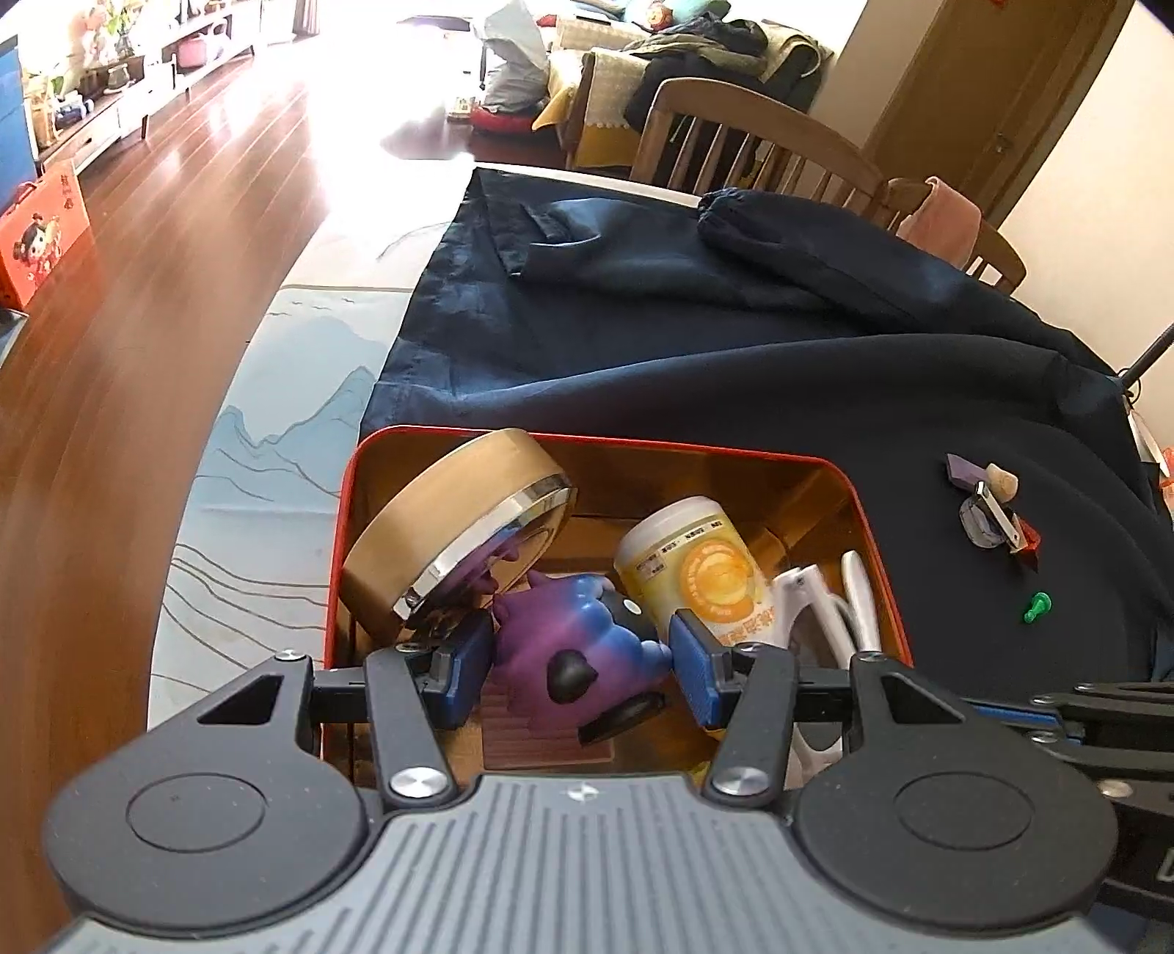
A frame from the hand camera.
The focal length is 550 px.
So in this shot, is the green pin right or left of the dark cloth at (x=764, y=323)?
Right.
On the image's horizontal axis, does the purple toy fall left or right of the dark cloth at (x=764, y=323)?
Left.
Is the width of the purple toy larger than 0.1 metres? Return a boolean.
False
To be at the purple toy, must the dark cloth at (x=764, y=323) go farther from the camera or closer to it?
Closer.
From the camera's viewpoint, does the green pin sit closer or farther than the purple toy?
Farther.
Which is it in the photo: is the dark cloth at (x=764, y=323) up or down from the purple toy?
Up.
